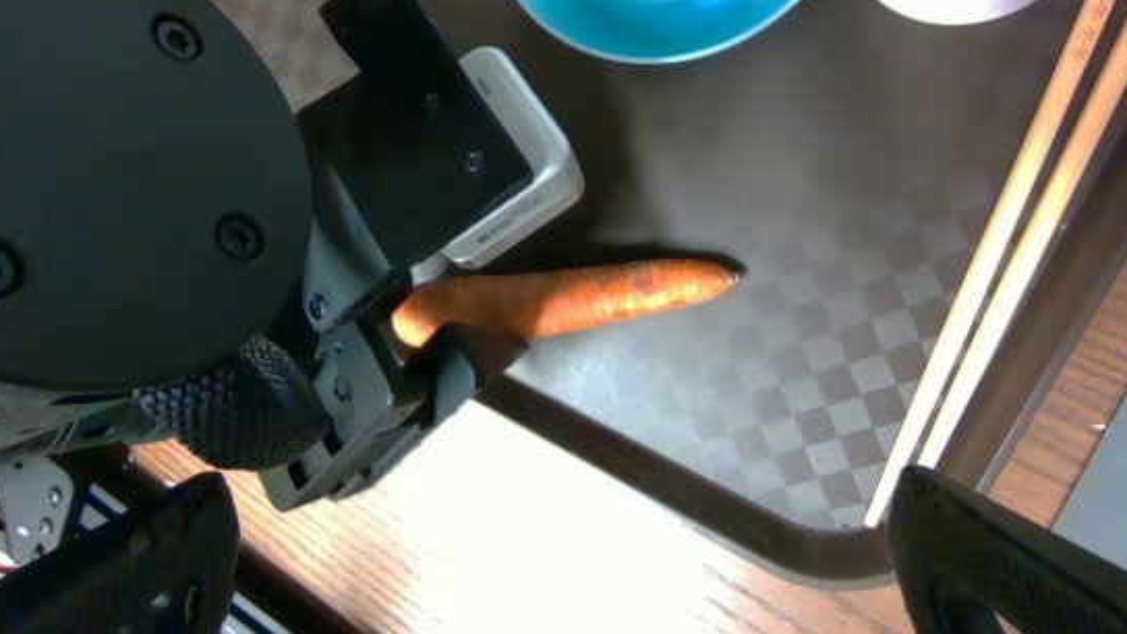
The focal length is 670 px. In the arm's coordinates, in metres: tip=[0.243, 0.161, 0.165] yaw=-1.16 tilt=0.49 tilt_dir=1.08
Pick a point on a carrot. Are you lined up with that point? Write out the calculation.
Carrot: pixel (550, 303)
Going straight down, the gripper lands at: (691, 351)
Error right in the picture ≈ -0.050 m
Error up in the picture ≈ 0.018 m
Picture right, in the arm's axes = (cos(yaw), sin(yaw)) = (cos(-1.16), sin(-1.16)) = (0.399, -0.917)
Picture up, in the arm's axes = (-sin(yaw), cos(yaw)) = (0.917, 0.399)
Move = error right × picture right + error up × picture up = -0.050 × (0.399, -0.917) + 0.018 × (0.917, 0.399) = (-0.003, 0.053) m
Target = tip + move = (0.243, 0.161) + (-0.003, 0.053) = (0.240, 0.214) m
Length of the move = √((-0.003)² + 0.053²) = 0.053 m
Lined up (within 0.02 m)? 0.053 ≥ 0.02, so no
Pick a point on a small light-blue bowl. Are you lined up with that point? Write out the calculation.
Small light-blue bowl: pixel (601, 25)
Going straight down, the gripper lands at: (691, 351)
Error right in the picture ≈ -0.027 m
Error up in the picture ≈ 0.115 m
Picture right, in the arm's axes = (cos(yaw), sin(yaw)) = (cos(-1.16), sin(-1.16)) = (0.399, -0.917)
Picture up, in the arm's axes = (-sin(yaw), cos(yaw)) = (0.917, 0.399)
Move = error right × picture right + error up × picture up = -0.027 × (0.399, -0.917) + 0.115 × (0.917, 0.399) = (0.095, 0.071) m
Target = tip + move = (0.243, 0.161) + (0.095, 0.071) = (0.338, 0.232) m
Length of the move = √(0.095² + 0.071²) = 0.119 m
Lined up (within 0.02 m)? 0.119 ≥ 0.02, so no
